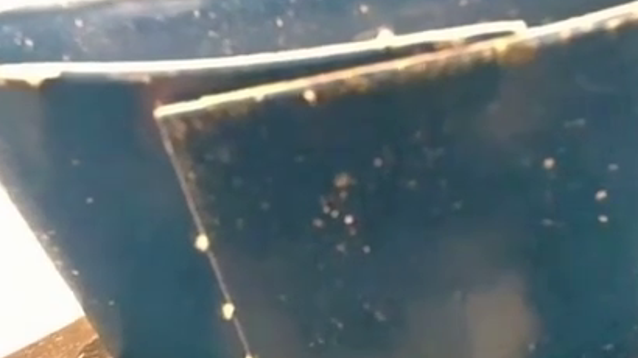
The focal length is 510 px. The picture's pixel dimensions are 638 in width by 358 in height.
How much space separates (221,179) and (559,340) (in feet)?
0.14

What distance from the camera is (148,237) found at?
0.168 ft

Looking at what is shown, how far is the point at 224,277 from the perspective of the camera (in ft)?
0.17

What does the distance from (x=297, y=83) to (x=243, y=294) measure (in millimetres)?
23

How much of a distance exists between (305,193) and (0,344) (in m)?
0.37

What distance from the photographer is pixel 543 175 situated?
47 mm

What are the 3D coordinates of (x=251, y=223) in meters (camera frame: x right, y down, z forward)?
(-0.007, 0.004, 0.049)

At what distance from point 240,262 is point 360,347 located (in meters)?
0.02

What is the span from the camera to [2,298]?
36.1 cm

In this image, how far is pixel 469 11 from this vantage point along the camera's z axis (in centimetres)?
4.4

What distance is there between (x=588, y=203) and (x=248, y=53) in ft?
0.12

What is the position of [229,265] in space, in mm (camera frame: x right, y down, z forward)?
(-9, 9, 51)

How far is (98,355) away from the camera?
0.06 meters

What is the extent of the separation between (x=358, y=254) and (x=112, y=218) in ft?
0.08

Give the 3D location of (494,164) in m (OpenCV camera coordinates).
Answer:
(0.016, -0.001, 0.047)

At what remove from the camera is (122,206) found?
5.0 centimetres

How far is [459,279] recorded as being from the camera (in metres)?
0.05

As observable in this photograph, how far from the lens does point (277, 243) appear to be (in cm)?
5.0
